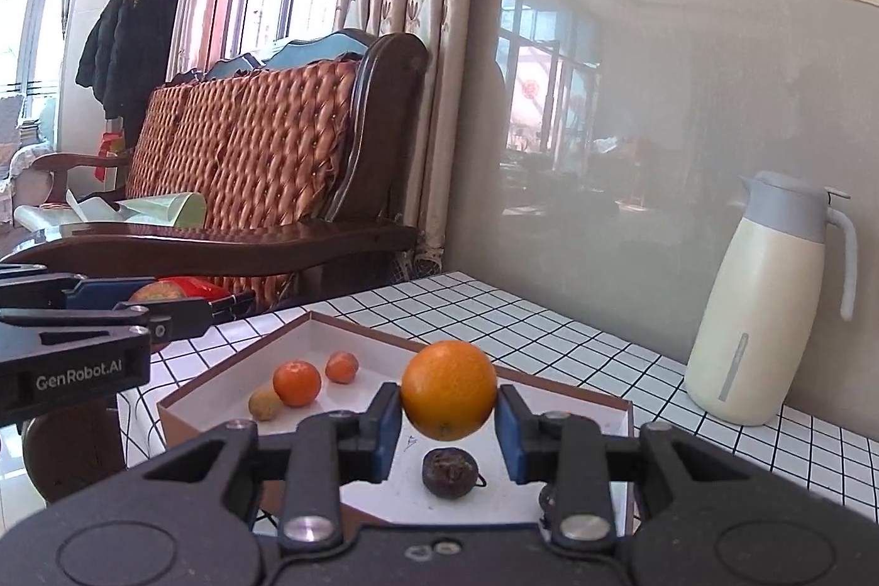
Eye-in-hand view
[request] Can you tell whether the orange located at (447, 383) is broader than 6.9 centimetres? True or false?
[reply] false
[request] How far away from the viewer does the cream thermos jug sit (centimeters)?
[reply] ~41.1 centimetres
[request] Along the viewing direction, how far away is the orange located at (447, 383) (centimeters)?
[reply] ~13.4 centimetres
